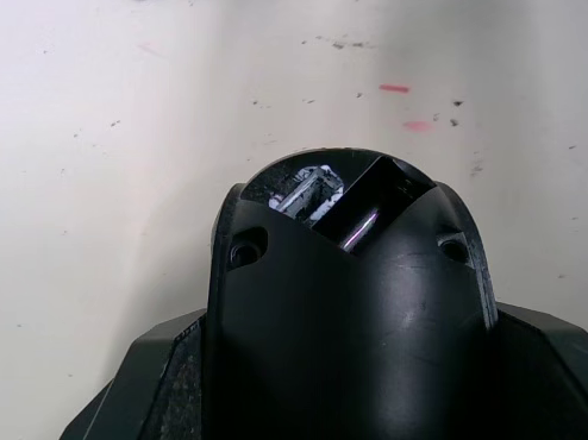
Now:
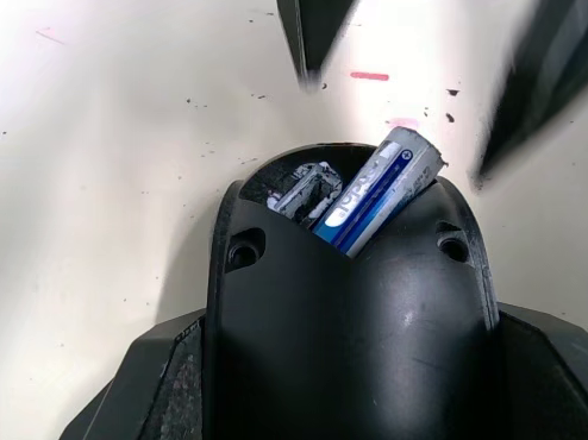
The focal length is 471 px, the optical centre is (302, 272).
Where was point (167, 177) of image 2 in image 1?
[235, 159]
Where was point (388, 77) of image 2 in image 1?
[408, 90]
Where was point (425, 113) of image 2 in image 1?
[435, 119]
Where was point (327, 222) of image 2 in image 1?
moved
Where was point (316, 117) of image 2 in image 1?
[349, 119]
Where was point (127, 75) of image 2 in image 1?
[206, 81]
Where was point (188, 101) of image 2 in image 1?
[252, 103]
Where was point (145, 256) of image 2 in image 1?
hidden
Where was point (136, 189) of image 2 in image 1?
[212, 167]
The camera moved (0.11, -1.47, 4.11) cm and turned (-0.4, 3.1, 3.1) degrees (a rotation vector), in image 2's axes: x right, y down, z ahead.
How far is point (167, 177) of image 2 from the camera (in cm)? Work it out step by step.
In image 1: (235, 159)
Lens distortion: small
Without the rotation = (235, 159) rotated by (0.4, -3.1, -3.1) degrees = (202, 159)
Shift in x = 202 − 167 = 35 px
Pixels from centre = 202 − 302 = -100 px
Depth = (focal length × move right − pixels from centre × move ahead) ÷ shift = (471 × 0.11 − (-100) × 4.11) ÷ 35 = (51.81 − (-411)) ÷ 35 = 462.81 ÷ 35 = 13.2 cm
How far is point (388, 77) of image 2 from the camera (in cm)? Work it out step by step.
In image 1: (408, 90)
Lens distortion: small
Without the rotation = (408, 90) rotated by (0.4, -3.1, -3.1) degrees = (372, 83)
Shift in x = 372 − 388 = -16 px
Pixels from centre = 372 − 302 = 70 px
Depth = (focal length × move right − pixels from centre × move ahead) ÷ shift = (471 × 0.11 − 70 × 4.11) ÷ (-16) = (51.81 − 287.7) ÷ (-16) = -235.89 ÷ (-16) = 14.7 cm
